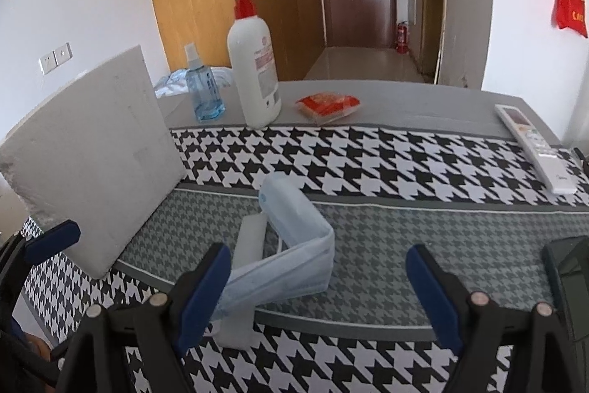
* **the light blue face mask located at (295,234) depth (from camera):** 17.5 centimetres
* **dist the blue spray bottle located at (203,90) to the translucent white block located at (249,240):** 26.7 centimetres
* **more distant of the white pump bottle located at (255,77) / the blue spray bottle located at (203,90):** the blue spray bottle
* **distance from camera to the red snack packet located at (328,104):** 31.6 centimetres
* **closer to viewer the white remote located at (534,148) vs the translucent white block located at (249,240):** the translucent white block
